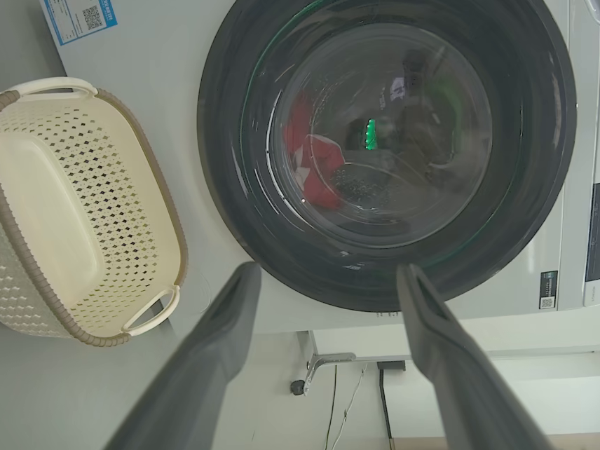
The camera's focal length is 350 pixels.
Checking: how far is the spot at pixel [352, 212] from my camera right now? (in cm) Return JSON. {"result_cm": 52.0}
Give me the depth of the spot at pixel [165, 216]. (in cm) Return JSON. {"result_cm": 52.8}
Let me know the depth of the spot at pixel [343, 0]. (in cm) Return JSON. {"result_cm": 40.0}
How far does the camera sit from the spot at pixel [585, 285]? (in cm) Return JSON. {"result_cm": 47.0}
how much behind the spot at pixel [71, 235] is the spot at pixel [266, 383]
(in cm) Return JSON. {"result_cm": 60.8}
